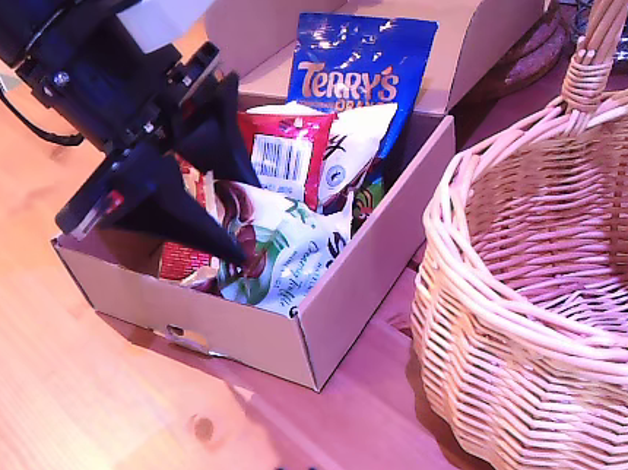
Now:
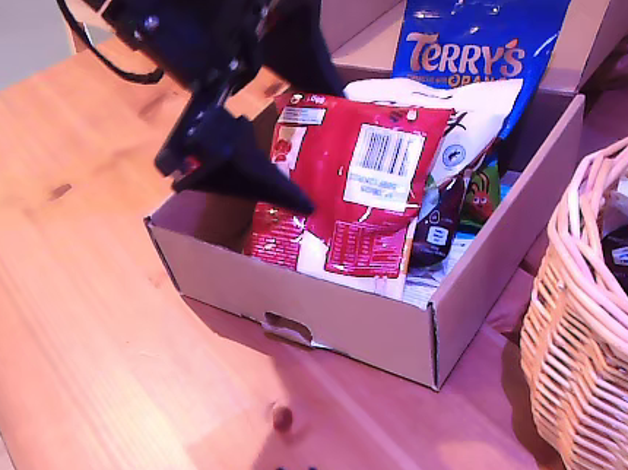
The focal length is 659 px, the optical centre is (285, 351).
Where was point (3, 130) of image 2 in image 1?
out of view
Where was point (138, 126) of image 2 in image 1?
[50, 167]
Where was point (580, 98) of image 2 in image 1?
[449, 119]
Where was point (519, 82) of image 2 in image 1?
[394, 106]
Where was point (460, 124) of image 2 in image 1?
[341, 147]
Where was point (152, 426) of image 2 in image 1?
[79, 450]
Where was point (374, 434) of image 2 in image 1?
[289, 433]
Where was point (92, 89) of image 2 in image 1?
[3, 136]
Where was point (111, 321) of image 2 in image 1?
[34, 355]
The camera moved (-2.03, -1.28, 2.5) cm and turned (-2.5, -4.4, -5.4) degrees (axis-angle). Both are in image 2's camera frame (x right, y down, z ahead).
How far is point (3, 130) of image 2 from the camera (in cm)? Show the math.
Same point in image 1: out of view, so can't triangulate
Depth by eye ≈ 68.9 cm
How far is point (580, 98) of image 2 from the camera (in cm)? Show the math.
Same point in image 1: (449, 119)
Lens distortion: small
With the camera's turn undone = (449, 119) rotated by (2.5, 4.4, 5.4) degrees = (531, 100)
Parallax in x = 531 - 580 = -49 px
Pixels from centre = 531 - 285 = 246 px
Depth = (focal length × move right - pixels from centre × move ahead) / parallax = (659 × (-2.03) - 246 × 2.5) / (-49) = (-1337.77 - 615) / (-49) = -1952.77 / (-49) = 39.9 cm
